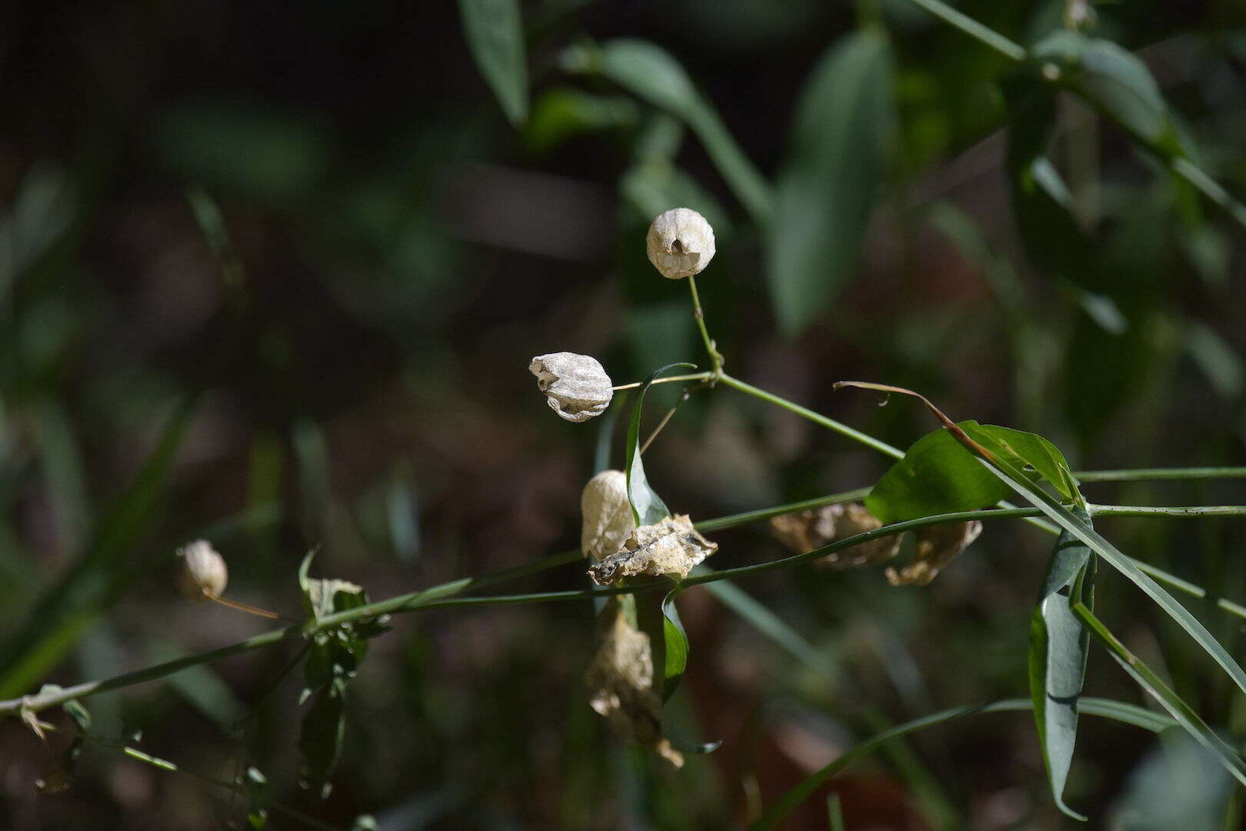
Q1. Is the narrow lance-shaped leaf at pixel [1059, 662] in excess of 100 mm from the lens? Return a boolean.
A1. True

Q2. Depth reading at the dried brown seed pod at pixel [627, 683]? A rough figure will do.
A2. About 290 mm from the camera.

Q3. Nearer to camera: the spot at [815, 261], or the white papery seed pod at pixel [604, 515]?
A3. The white papery seed pod at pixel [604, 515] is nearer the lens.

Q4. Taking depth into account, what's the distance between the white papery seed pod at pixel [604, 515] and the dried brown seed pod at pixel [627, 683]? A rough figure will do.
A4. Around 33 mm.

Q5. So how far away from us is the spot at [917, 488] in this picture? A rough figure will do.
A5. Around 270 mm.

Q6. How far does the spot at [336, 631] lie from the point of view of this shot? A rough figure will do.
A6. That's 284 mm.

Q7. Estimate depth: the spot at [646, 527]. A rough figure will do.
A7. Roughly 259 mm from the viewpoint.

